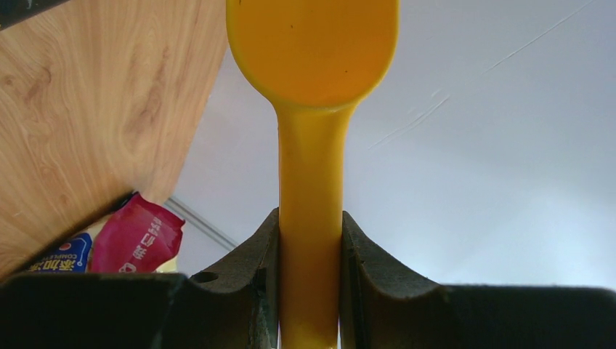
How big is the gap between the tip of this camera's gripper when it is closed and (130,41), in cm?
19.0

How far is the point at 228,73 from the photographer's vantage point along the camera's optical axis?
464 mm

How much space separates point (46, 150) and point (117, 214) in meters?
0.24

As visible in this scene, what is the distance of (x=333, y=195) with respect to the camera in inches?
4.19

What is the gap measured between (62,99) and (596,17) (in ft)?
1.26

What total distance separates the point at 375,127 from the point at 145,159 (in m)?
0.34

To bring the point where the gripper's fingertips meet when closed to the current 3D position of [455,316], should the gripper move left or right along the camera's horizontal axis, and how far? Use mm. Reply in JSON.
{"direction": "right", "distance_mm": 18}

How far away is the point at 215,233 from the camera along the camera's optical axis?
102.6 centimetres

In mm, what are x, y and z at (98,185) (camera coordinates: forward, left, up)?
(371, 256, -10)

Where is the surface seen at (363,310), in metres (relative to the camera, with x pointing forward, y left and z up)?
(0.073, -0.012, -0.031)

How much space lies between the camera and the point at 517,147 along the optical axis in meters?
0.34

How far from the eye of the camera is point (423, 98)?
0.35 m

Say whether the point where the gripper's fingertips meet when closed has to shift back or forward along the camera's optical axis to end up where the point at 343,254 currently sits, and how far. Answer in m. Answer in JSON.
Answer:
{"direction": "back", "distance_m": 0.041}

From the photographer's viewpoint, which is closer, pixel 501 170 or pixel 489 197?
pixel 501 170

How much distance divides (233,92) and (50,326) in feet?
1.62

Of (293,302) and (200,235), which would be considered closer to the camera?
(293,302)

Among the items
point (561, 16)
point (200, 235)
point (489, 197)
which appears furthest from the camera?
point (200, 235)

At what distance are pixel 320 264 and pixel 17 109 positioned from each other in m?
0.20

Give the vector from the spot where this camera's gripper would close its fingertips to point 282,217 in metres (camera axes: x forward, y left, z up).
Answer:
(-0.040, 0.009, 0.004)

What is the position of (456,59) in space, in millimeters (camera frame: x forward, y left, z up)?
(301, -138, 113)

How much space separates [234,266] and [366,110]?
34.3 cm

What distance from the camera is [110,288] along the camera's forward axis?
0.105 ft

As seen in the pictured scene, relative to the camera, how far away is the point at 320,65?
9.0cm

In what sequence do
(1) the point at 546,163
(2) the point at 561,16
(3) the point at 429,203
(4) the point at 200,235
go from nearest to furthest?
(2) the point at 561,16
(1) the point at 546,163
(3) the point at 429,203
(4) the point at 200,235

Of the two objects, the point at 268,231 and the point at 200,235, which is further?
the point at 200,235

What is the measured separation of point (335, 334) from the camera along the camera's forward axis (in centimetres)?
11.5

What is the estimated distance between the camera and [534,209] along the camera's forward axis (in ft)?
1.27
